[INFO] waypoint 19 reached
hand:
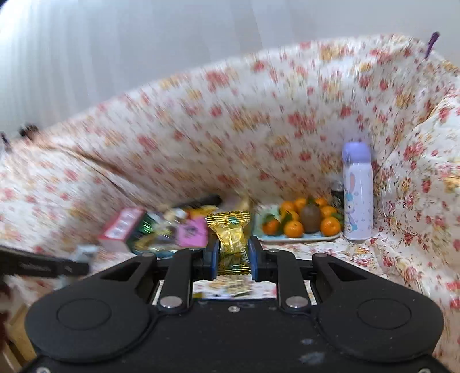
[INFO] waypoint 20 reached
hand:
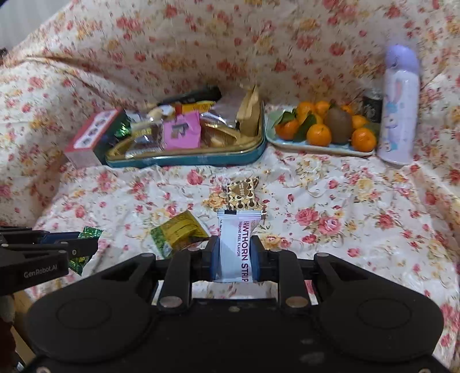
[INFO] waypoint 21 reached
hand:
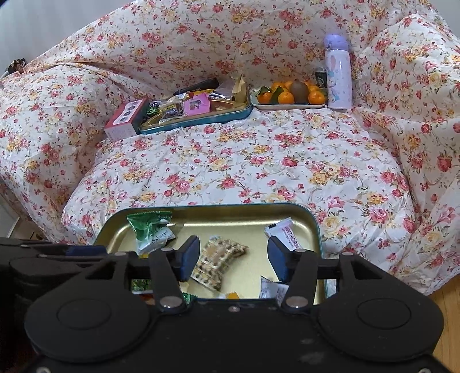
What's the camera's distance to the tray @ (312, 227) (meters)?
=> Around 0.244 m.
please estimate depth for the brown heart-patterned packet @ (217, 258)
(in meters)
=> Around 0.240 m.
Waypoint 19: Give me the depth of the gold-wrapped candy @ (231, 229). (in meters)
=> Around 0.141 m.
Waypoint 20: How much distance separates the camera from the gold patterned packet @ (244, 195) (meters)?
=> Around 0.259 m.
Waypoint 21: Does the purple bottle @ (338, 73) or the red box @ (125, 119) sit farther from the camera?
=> The red box.
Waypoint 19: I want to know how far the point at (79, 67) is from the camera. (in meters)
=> Around 0.502 m.
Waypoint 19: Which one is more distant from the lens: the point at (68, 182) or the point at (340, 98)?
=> The point at (68, 182).
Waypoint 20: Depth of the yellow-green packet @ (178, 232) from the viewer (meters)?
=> Around 0.227 m.
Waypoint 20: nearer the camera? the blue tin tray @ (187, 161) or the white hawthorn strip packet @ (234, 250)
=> The white hawthorn strip packet.
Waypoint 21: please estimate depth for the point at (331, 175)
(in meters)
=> Around 0.319 m.
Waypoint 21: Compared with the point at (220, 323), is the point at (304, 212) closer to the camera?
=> No.
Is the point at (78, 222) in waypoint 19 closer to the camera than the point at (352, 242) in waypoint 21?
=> No.
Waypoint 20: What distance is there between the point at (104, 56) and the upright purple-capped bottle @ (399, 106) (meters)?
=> Around 0.572 m.
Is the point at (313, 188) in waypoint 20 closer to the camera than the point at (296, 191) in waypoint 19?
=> Yes.
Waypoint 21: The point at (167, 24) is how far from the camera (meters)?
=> Around 0.434 m.
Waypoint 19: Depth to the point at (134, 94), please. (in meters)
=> Around 0.492 m.
